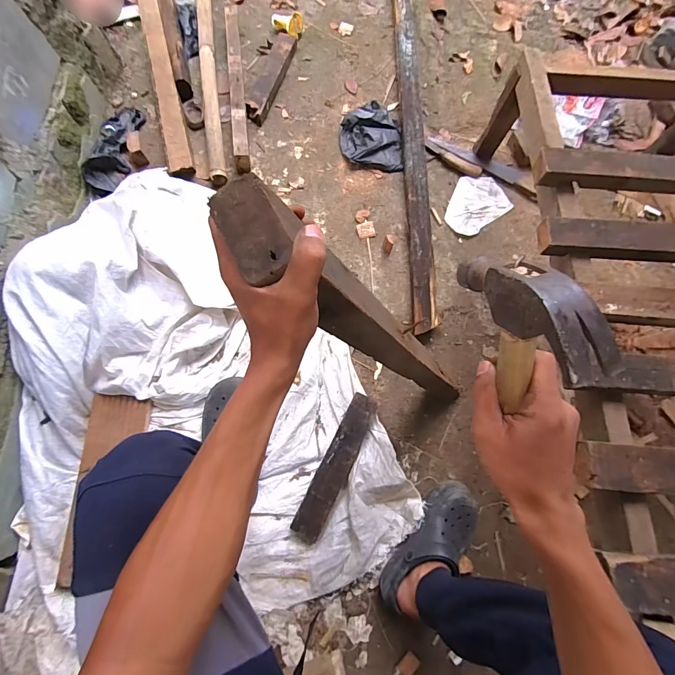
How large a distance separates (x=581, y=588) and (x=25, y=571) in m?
0.95

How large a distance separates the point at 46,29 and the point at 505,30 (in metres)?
1.40

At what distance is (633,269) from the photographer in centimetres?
101.5

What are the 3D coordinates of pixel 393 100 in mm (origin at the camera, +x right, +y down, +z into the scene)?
(177, -753, 1158)

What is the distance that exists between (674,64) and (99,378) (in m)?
1.94

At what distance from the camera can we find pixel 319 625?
0.77 m

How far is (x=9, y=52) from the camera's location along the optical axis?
2.581 feet

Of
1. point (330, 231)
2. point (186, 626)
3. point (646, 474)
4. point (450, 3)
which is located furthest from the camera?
point (450, 3)

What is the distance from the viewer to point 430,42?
1.23 meters

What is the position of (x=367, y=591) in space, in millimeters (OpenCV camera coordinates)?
(60, 528, 793)

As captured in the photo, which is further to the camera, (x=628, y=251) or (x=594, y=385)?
(x=628, y=251)

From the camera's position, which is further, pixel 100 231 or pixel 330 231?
pixel 330 231

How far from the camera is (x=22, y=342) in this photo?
0.70m

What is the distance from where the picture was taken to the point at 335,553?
30.31 inches

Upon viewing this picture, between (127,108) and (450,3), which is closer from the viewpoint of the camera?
(127,108)

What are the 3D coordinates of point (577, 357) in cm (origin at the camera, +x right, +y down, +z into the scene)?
(13.8, 1.1, 22.1)

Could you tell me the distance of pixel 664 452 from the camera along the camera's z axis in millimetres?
560

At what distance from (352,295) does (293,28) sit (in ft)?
4.23

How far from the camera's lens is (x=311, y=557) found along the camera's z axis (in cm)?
76.8

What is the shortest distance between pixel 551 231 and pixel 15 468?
111.7 centimetres

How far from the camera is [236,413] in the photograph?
0.29 m

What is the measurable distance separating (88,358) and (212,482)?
635mm

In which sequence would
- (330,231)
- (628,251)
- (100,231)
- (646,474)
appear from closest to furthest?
1. (646,474)
2. (628,251)
3. (100,231)
4. (330,231)
